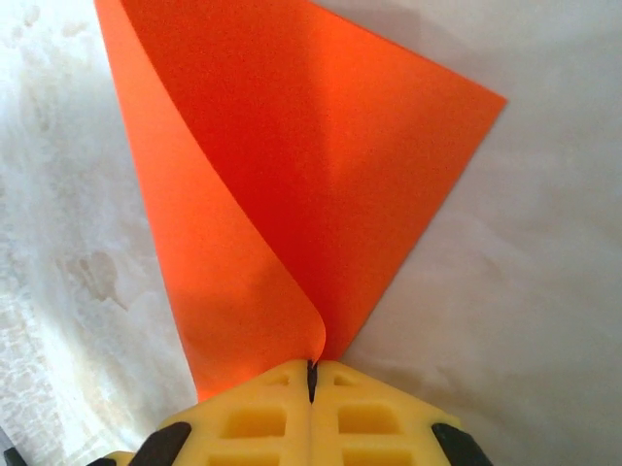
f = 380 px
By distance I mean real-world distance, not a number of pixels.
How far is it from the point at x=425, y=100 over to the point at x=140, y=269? Straight line: 13.0 cm.
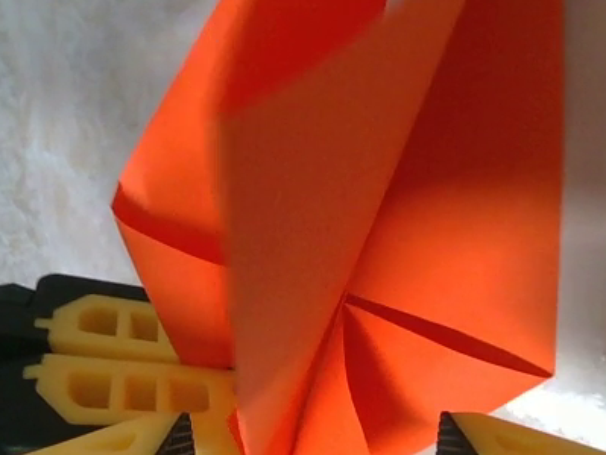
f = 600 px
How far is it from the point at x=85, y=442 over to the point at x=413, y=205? Straight line: 6.9 cm.
